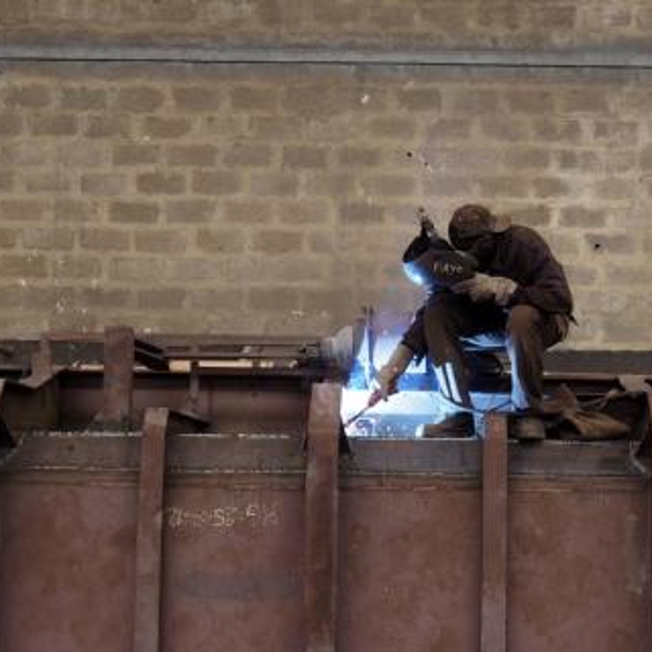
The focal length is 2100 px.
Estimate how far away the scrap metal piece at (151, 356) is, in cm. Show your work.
Edges: (133, 348), (169, 364)
Physical size ≈ 20.0 cm
Size in pixels = √((169 − 133)² + (364 − 348)²) = 39 px
Depth = focal length × physical size ÷ size in pixels = 2100 × 20.0 ÷ 39 = 1076.9 cm
